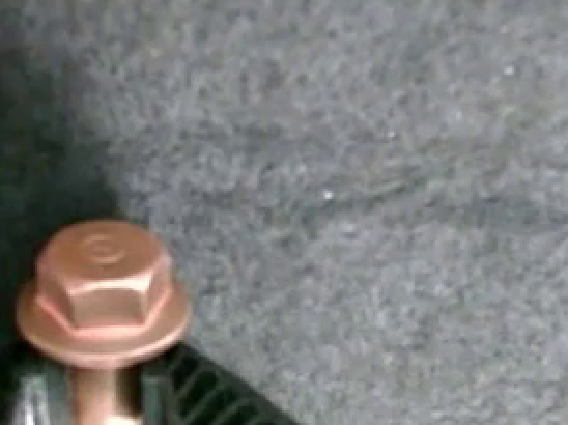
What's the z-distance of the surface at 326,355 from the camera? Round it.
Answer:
Maybe 15 cm.
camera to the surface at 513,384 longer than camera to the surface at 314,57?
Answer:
Yep.
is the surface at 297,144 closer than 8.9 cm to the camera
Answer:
Nope.
